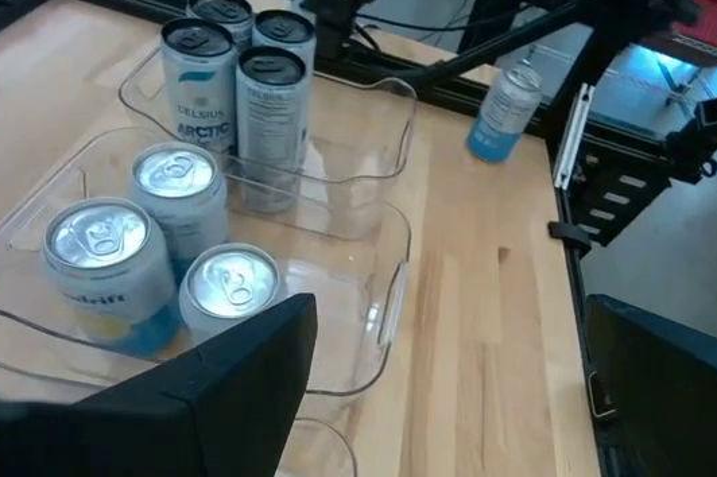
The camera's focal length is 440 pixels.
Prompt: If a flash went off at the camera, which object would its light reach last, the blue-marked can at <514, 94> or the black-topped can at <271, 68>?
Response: the blue-marked can

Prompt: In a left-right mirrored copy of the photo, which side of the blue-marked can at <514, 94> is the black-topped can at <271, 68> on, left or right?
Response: right

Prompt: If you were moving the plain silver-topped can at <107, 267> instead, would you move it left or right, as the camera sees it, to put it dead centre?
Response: right

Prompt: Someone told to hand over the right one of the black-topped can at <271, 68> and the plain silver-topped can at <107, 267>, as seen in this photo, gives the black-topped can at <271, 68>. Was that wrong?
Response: no

